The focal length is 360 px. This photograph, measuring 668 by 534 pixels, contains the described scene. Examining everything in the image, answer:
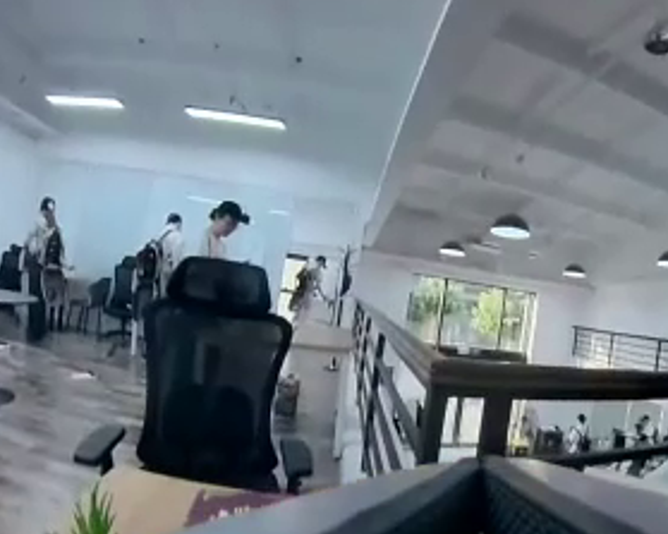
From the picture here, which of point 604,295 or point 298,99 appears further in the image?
point 604,295

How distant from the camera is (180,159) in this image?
5413 mm

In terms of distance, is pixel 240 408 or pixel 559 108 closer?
pixel 240 408

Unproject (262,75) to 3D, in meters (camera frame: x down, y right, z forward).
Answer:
(-2.419, -1.031, 4.585)

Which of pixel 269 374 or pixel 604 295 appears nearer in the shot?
pixel 269 374

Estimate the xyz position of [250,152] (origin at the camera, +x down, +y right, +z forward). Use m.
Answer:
(-1.666, -1.277, 5.480)

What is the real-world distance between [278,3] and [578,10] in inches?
108.42

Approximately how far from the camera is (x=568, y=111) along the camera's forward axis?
3336 millimetres

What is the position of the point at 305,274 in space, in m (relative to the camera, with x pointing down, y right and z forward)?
(0.101, -0.408, 5.315)

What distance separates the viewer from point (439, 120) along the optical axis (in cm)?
193.5

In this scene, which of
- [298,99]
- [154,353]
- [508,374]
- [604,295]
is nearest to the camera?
[508,374]

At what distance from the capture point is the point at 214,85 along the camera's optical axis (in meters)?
4.948

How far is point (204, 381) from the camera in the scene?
1277 mm

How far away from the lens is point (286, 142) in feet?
17.732

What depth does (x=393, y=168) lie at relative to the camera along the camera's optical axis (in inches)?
114.58

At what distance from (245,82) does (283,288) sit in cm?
284.4

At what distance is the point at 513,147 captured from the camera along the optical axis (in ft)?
14.341

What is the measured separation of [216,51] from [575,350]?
25.937ft

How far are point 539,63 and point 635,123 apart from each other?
1465 mm

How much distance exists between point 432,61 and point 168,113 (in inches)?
198.98

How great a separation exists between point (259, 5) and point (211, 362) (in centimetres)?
356.2

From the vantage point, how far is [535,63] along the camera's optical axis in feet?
9.494

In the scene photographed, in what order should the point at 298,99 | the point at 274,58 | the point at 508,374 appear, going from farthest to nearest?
the point at 298,99, the point at 274,58, the point at 508,374
